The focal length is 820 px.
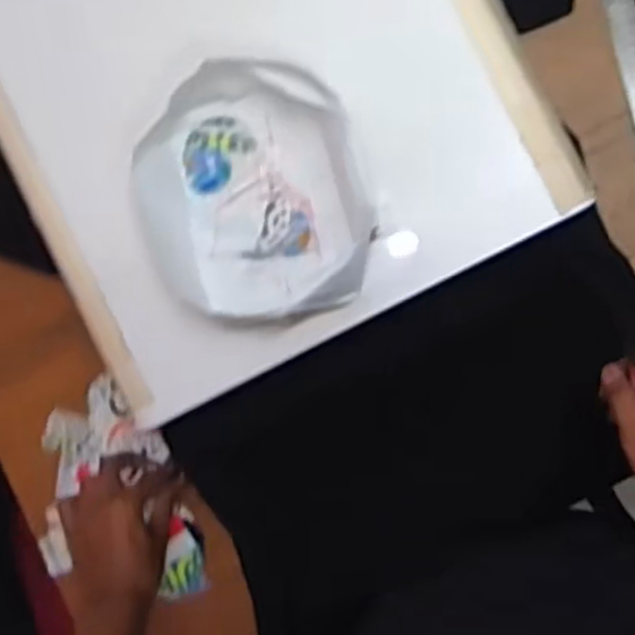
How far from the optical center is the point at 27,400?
870 mm

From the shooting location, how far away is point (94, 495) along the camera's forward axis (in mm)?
742

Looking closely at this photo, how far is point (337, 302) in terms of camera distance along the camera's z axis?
622 millimetres

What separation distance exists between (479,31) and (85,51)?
312 millimetres

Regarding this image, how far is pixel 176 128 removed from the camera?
2.129 feet

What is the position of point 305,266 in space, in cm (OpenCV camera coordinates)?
(-0.8, -3.9, 63.1)

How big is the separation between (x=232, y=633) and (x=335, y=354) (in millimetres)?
331

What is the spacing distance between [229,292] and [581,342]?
32.9cm

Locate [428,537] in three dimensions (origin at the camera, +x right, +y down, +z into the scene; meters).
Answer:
(0.106, 0.206, 0.772)

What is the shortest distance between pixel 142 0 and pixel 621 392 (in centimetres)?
48.4

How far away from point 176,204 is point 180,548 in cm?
34.5

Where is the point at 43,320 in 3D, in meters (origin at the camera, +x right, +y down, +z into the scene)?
(-0.281, 0.003, 0.878)

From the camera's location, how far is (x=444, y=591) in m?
0.77

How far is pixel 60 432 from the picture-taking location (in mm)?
836

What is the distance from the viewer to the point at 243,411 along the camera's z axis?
0.76 metres

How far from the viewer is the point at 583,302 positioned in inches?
28.68

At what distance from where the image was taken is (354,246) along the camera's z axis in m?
0.59

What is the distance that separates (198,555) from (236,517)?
69 mm
